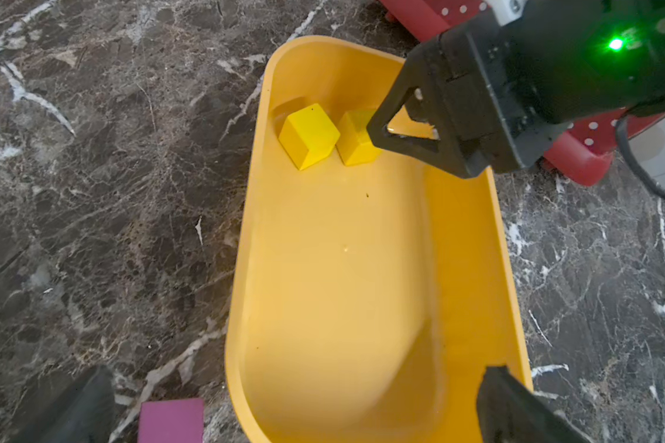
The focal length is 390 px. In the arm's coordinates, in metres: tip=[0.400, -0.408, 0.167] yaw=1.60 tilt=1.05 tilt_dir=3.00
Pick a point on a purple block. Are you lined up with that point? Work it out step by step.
Purple block: pixel (170, 439)
Where the gripper would land if it went straight down: (239, 403)
Error right in the picture ≈ -0.025 m
Error up in the picture ≈ -0.012 m
Picture right, in the arm's axes = (cos(yaw), sin(yaw)) = (cos(1.60), sin(1.60)) = (-0.029, 1.000)
Picture up, in the arm's axes = (-sin(yaw), cos(yaw)) = (-1.000, -0.029)
Move = error right × picture right + error up × picture up = -0.025 × (-0.029, 1.000) + (-0.012) × (-1.000, -0.029) = (0.013, -0.025) m
Goal = tip + move = (0.400, -0.408) + (0.013, -0.025) = (0.413, -0.433) m
Length of the move = √(0.013² + (-0.025)²) = 0.028 m
Lined up (within 0.02 m)? 0.028 ≥ 0.02, so no
